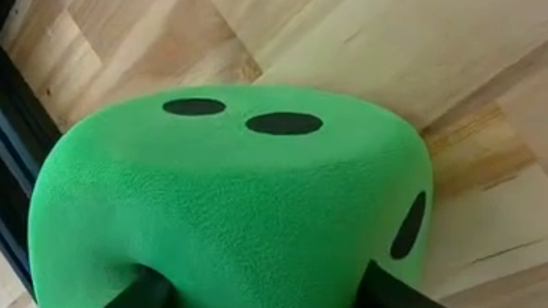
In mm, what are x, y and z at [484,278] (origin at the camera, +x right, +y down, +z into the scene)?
(59, 36, 143)

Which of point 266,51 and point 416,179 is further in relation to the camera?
point 266,51

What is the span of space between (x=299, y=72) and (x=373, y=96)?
2.3cm

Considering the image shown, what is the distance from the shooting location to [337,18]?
0.463 ft

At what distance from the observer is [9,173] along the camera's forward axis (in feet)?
0.753

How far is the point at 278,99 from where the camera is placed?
0.445 ft

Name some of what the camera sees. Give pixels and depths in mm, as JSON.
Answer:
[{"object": "soft green black-dotted die", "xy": [227, 235], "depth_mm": 81}]

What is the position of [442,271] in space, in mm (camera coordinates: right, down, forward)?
(50, 35, 149)

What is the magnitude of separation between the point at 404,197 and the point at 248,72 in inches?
2.89

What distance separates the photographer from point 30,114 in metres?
0.209

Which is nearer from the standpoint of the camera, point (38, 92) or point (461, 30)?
point (461, 30)

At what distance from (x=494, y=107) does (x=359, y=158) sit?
0.051 m

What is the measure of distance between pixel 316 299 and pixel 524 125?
0.076m

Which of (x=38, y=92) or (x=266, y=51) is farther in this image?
(x=38, y=92)

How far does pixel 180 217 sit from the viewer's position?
3.25 inches

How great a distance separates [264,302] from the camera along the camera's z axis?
80 millimetres

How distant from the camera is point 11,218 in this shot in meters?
0.230

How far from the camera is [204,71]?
0.548 feet
